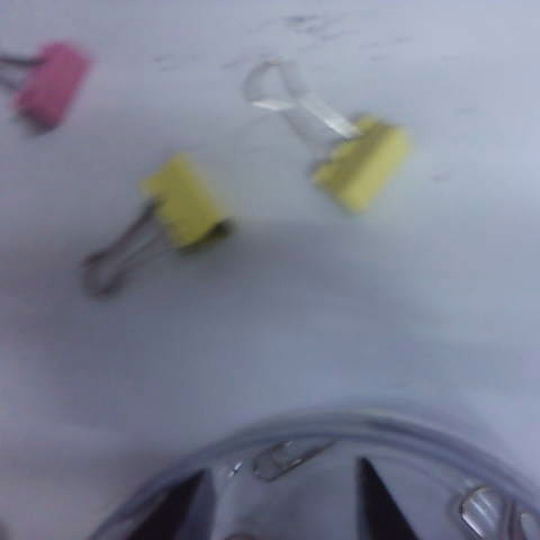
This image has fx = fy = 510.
In the camera's view, which way would the yellow clip at (x=362, y=163) need to slide to line up with the pink clip at (x=52, y=83): left or right?
1) right
2) left
2
If the yellow clip at (x=362, y=163) were moved slightly leftward in the frame, would it get farther from the pink clip at (x=52, y=83) in the image?
1) no
2) yes
1
